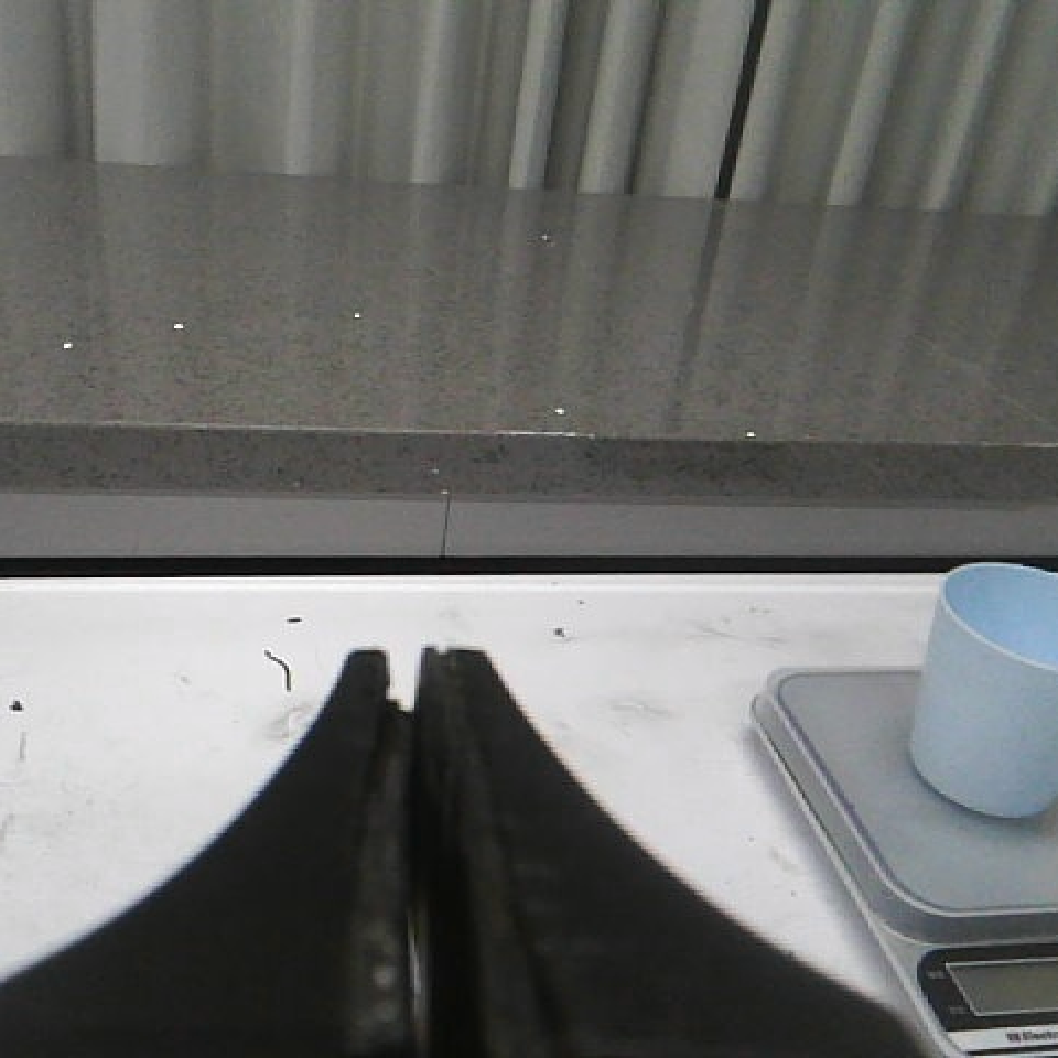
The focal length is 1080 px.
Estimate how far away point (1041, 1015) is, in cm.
38.0
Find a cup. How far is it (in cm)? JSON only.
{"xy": [1001, 737], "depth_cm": 41.6}
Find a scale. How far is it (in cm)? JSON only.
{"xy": [997, 915], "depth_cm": 40.0}
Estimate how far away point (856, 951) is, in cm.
42.2
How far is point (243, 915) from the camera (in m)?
0.068
